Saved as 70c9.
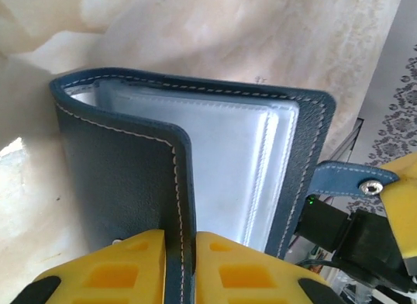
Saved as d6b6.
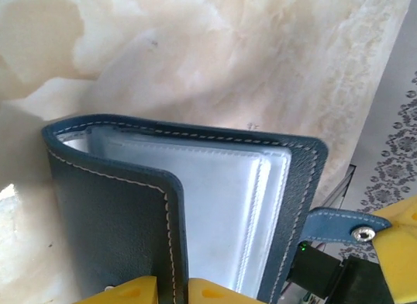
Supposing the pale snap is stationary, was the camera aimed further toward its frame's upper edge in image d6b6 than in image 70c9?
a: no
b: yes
b

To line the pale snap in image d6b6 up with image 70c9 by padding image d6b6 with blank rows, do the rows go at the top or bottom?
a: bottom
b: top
a

